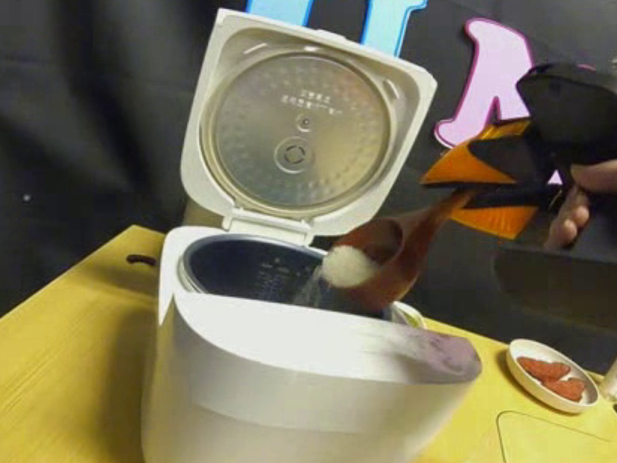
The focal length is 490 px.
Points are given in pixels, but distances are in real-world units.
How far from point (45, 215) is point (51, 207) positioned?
0.074 feet

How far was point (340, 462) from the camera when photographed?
0.959ft

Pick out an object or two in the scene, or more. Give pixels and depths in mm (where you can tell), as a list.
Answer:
- pale wood-grain worktop (45,442): 301 mm
- bowl (373,252)
- cooker (297,381): 253 mm

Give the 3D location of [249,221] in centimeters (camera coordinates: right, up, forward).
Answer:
(-6.4, 1.3, 52.1)

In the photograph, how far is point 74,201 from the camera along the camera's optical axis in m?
0.835

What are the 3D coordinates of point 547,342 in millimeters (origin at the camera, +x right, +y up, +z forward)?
(551, -247, 952)

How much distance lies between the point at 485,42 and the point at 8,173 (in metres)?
0.953

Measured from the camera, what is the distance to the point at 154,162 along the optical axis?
0.833m

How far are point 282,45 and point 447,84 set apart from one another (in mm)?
485

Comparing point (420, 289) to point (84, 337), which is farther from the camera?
point (420, 289)

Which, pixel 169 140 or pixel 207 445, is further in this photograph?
pixel 169 140

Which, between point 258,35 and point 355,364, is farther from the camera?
point 258,35

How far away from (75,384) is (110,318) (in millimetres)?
145

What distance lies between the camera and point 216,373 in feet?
0.818

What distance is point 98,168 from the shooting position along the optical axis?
82.4 cm

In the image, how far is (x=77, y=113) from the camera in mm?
789

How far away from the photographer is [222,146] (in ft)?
1.584

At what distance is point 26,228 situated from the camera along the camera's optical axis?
0.831 metres
